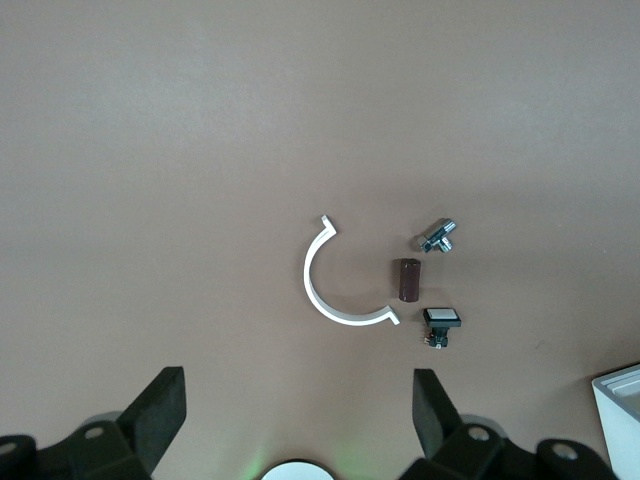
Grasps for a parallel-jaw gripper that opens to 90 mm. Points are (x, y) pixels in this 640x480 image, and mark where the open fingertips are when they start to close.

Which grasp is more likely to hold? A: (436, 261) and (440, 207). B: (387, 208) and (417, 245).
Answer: A

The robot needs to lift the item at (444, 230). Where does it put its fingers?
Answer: [[428, 223], [449, 254]]

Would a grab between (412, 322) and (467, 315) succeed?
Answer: Yes

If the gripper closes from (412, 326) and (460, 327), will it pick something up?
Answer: Yes

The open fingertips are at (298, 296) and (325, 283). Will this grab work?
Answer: Yes

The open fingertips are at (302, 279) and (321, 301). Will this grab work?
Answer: No

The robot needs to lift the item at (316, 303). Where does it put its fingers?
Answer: [[308, 303], [325, 292]]

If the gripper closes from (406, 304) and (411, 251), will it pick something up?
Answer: Yes

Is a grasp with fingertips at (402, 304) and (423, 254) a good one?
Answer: Yes

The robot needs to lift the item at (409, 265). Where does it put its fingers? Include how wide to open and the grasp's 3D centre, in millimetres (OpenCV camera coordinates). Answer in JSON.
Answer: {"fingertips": [[392, 278], [423, 279]], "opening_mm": 48, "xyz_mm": [130, 53, 593]}

